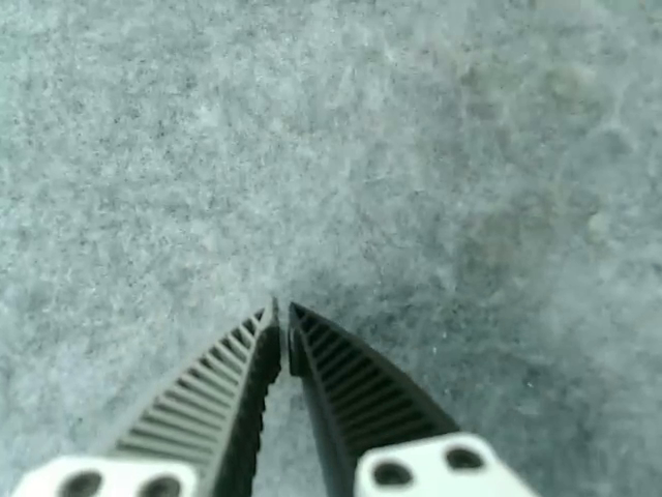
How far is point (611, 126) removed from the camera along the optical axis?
155mm

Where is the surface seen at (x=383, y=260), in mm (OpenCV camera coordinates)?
(20, 5, 152)

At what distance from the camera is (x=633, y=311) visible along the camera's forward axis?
0.150m

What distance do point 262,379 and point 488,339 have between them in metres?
0.077

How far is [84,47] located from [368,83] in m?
0.096

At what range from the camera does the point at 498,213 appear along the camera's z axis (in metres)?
0.153

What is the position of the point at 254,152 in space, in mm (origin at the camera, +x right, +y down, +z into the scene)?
(-22, -30, 156)

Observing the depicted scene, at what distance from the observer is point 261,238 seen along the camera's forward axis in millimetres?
153

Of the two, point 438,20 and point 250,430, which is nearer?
point 250,430

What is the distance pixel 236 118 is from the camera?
0.156m

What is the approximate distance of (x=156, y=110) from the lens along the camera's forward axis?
15.7 centimetres

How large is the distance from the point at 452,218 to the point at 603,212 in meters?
0.049

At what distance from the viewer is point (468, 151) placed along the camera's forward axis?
15.5 cm

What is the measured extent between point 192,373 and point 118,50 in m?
0.116

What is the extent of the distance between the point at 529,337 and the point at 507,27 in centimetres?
10.2

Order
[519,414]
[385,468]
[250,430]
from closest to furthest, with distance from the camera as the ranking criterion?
[385,468]
[250,430]
[519,414]

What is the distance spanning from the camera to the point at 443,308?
0.494 ft

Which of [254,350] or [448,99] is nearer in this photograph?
[254,350]

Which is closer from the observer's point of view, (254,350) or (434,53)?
(254,350)

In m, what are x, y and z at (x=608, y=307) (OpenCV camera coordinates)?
(0.091, 0.020, 0.150)

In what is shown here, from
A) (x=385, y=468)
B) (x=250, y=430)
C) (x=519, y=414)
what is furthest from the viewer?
(x=519, y=414)

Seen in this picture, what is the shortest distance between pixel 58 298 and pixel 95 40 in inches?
3.41

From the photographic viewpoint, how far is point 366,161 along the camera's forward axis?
155 mm
